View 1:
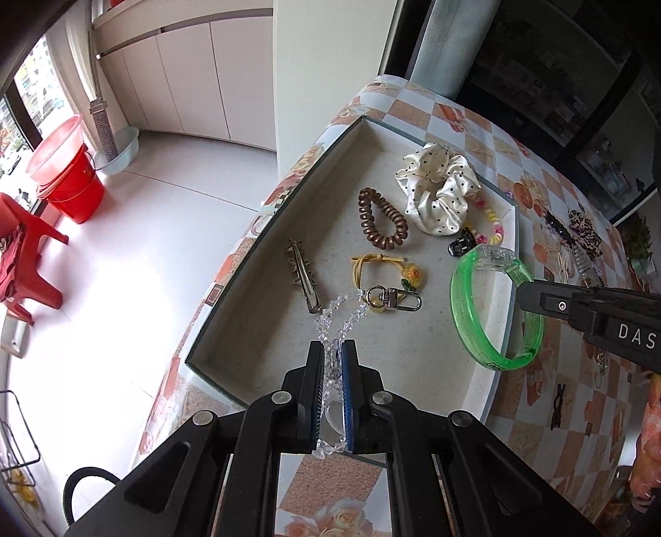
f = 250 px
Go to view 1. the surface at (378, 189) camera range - 24.3 centimeters
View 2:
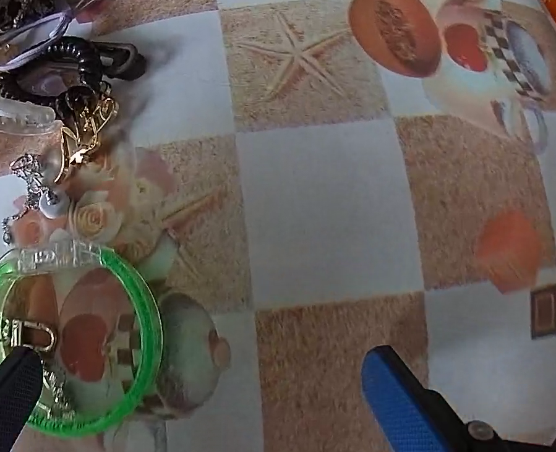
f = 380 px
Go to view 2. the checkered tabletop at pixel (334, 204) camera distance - 13.7 centimeters
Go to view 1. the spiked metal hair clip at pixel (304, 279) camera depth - 19.0 centimeters
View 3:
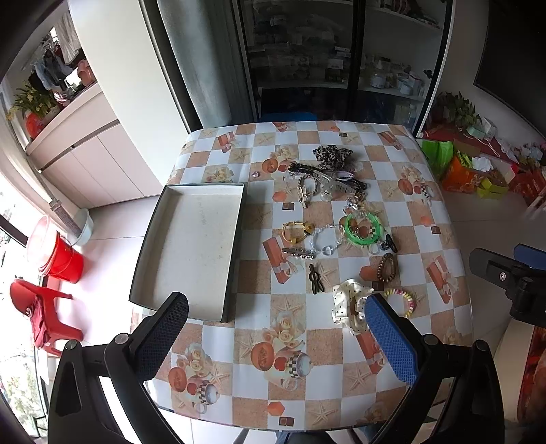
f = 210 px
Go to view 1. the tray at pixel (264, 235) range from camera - 17.6 centimeters
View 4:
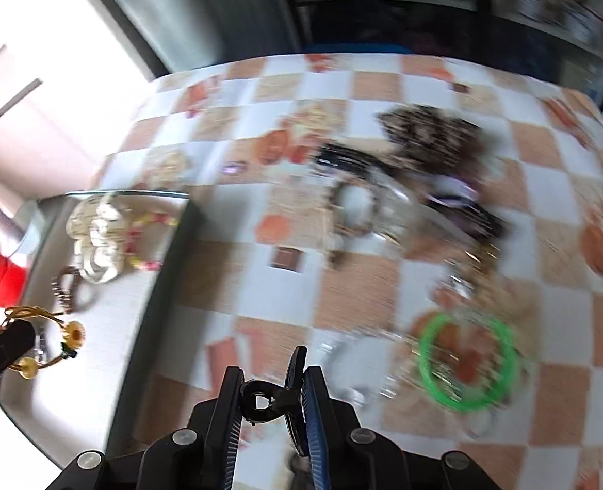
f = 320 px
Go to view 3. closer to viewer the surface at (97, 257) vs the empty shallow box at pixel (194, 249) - the empty shallow box at pixel (194, 249)
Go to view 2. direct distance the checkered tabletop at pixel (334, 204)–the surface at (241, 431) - 8.8 centimeters
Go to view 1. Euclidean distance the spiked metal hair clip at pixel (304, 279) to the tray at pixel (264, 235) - 4.4 centimeters
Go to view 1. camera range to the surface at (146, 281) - 74.8 centimeters
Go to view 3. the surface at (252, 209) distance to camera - 46.1 centimeters
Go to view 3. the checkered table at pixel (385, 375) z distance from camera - 27.7 centimeters
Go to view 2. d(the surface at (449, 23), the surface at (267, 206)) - 12.5 centimeters
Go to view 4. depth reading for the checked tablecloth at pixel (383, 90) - 34.8 centimeters
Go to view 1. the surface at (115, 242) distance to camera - 77.6 centimeters
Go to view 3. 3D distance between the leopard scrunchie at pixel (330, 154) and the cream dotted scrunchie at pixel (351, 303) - 34.2 centimeters
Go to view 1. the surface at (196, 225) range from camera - 84.3 centimeters
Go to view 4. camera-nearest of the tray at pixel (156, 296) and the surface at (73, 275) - the tray at pixel (156, 296)
